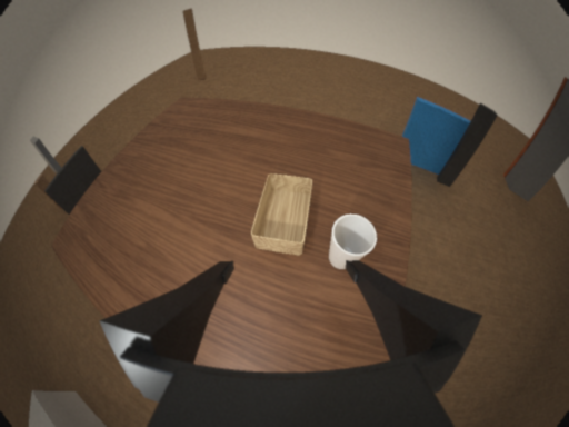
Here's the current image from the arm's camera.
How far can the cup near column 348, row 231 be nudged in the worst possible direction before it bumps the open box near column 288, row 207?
5.0 centimeters
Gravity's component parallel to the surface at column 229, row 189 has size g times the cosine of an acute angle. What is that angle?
90°
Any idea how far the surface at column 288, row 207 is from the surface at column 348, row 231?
16.2 centimeters
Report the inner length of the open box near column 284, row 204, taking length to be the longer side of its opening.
16.0 centimeters
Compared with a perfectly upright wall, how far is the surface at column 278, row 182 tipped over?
0°
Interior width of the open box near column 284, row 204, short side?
9.9 centimeters
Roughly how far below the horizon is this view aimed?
57°
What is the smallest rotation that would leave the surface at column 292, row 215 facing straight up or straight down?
0°
